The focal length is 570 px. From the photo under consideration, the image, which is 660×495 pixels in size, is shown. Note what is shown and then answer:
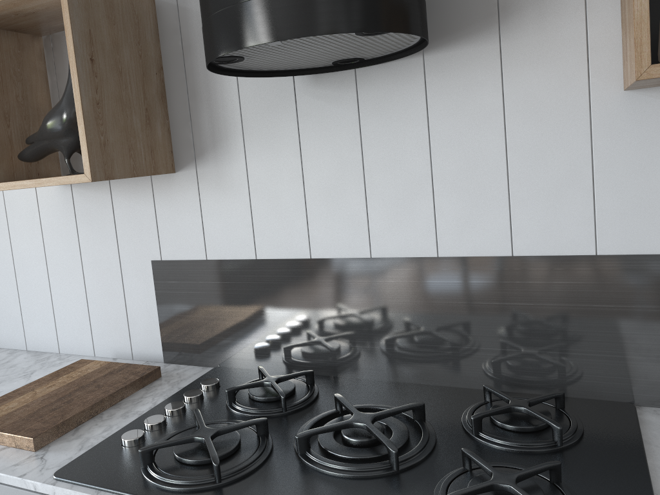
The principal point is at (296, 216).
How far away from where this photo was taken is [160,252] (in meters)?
1.58

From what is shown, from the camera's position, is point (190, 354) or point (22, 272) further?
point (22, 272)

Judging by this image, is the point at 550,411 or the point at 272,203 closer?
the point at 550,411

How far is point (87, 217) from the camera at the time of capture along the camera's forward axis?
5.52ft

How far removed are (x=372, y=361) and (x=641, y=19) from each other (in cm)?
87

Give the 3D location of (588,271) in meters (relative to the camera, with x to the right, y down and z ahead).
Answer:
(0.57, 0.11, 1.11)

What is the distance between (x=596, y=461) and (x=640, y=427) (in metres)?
0.17

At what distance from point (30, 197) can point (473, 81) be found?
1.36 metres

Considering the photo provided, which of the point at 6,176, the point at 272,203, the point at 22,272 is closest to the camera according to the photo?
the point at 272,203

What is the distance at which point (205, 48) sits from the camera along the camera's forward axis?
101 cm

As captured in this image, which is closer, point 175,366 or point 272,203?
point 272,203

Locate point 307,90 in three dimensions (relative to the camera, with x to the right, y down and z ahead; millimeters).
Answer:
(22, -293, 1321)

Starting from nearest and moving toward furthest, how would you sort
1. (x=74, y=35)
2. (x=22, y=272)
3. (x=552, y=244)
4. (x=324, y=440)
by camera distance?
(x=324, y=440)
(x=552, y=244)
(x=74, y=35)
(x=22, y=272)

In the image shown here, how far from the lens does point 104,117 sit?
130cm

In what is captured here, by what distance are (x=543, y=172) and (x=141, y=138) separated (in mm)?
922

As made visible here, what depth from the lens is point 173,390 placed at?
1419 millimetres

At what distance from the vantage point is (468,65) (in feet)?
3.80

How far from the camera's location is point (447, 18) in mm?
1164

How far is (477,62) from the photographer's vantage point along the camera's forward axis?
115cm

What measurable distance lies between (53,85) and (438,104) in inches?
44.4

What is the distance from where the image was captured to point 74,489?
39.8 inches

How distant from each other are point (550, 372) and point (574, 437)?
19cm

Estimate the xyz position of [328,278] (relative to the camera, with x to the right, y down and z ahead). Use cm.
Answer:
(8, 15, 136)
